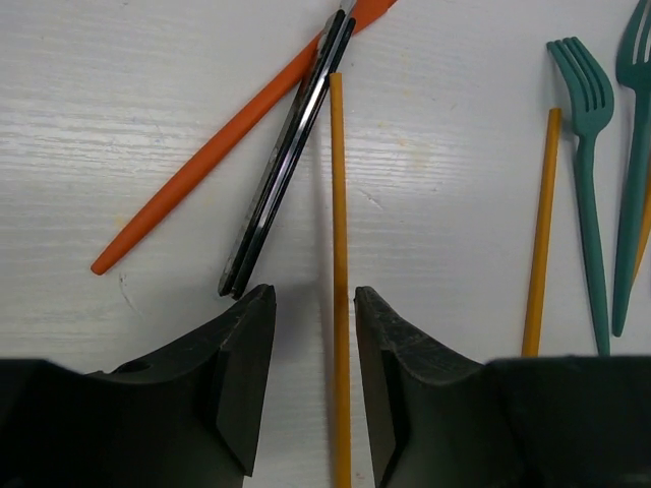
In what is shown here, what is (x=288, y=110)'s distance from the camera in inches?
6.17

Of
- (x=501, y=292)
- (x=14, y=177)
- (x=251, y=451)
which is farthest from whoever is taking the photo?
(x=501, y=292)

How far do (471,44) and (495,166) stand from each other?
55 mm

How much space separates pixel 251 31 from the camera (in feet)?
0.490

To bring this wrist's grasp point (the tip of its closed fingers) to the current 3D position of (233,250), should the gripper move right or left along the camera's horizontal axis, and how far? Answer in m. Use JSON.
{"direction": "left", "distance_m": 0.031}

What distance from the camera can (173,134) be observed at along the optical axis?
0.147 m

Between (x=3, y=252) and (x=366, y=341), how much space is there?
12.9 centimetres

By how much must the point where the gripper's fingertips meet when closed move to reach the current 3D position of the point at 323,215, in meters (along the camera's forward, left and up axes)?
(0.017, -0.004, 0.031)

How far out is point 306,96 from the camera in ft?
0.485

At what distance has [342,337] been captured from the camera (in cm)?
17.2

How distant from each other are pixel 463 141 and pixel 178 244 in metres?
0.131

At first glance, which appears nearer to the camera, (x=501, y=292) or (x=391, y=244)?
(x=391, y=244)

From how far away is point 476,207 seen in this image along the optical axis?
0.186 m

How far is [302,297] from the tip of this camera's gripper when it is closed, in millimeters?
20

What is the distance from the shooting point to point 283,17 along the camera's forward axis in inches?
5.98

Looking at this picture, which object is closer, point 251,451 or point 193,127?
point 251,451

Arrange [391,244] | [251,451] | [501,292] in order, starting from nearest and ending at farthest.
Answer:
[251,451] → [391,244] → [501,292]

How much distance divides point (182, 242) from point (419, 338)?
0.331ft

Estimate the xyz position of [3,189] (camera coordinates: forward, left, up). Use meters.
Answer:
(0.135, 0.111, 0.021)

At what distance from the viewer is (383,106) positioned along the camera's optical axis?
6.60 inches

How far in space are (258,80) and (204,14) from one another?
2.9 centimetres

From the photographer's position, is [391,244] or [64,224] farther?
[391,244]

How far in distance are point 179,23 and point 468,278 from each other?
161mm

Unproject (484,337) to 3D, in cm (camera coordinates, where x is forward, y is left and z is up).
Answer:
(19.7, -7.8, -4.3)

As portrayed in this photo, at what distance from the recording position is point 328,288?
17.1cm

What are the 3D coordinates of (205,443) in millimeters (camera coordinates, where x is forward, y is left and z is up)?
(70, 22, -34)

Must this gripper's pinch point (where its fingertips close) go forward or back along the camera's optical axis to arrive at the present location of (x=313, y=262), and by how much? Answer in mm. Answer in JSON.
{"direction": "forward", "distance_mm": 19}
